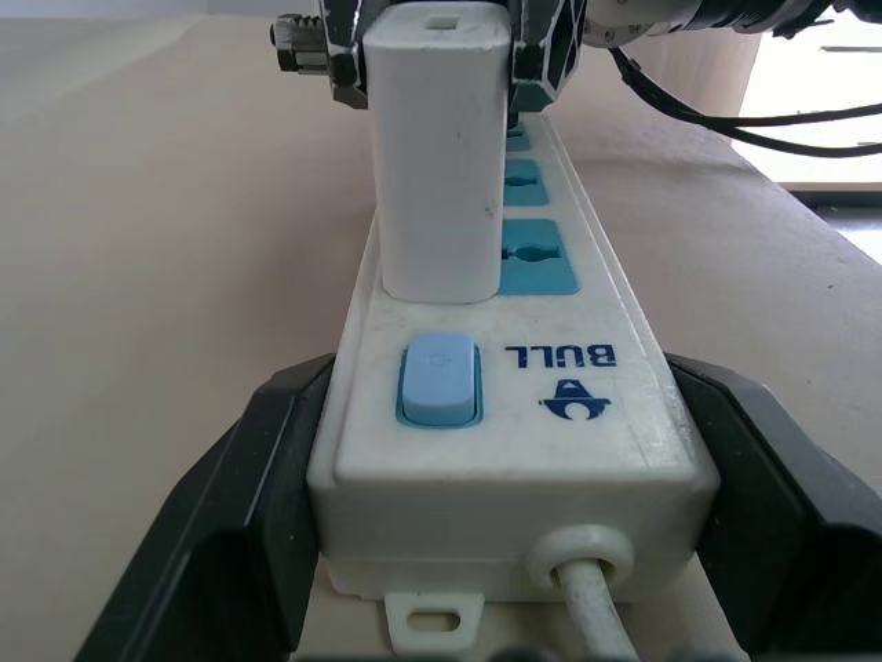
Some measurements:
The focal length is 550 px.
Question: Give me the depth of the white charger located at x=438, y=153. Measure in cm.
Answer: 8.6 centimetres

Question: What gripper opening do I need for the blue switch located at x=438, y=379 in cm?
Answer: 1.2 centimetres

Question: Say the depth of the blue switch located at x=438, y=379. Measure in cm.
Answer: 8.3 centimetres

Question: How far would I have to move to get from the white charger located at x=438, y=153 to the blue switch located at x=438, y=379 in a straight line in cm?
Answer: 3.6 centimetres

